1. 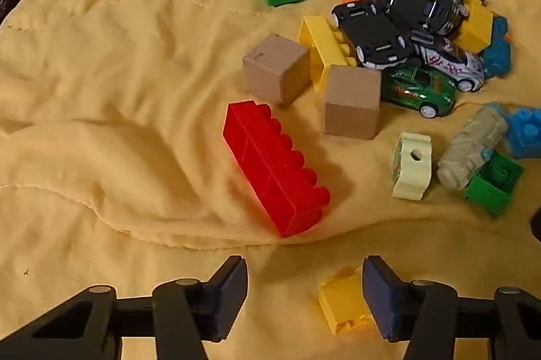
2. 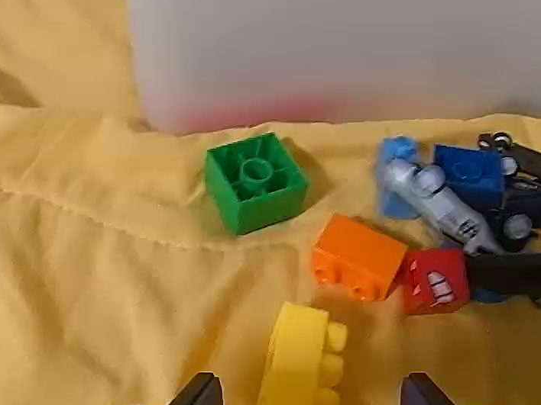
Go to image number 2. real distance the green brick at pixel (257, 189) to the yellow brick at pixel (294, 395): 0.093m.
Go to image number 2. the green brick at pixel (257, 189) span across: 0.039m.
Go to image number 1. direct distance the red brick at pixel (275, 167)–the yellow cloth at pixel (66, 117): 0.164m.
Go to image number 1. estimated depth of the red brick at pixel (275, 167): 0.192m.
